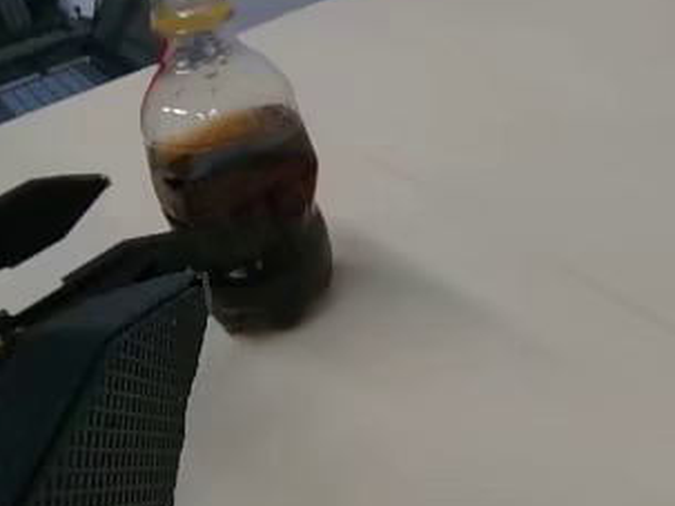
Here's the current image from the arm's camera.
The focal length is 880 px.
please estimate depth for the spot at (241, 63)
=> ~36.4 centimetres.
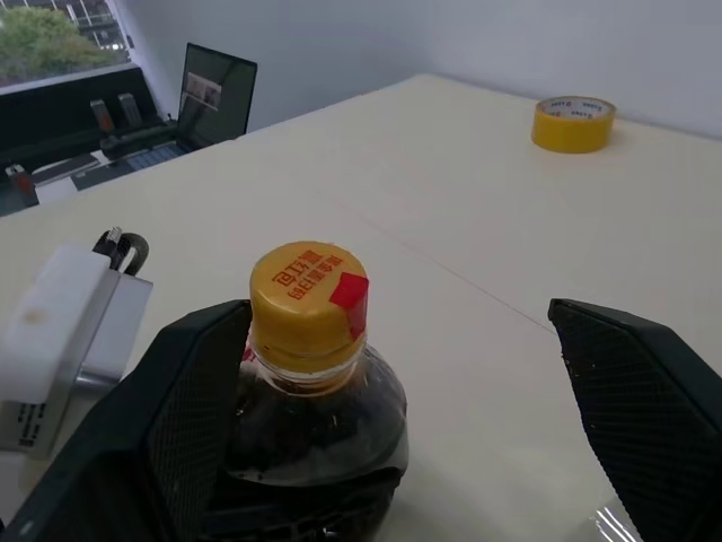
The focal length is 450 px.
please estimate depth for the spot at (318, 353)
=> ~10.1 centimetres.
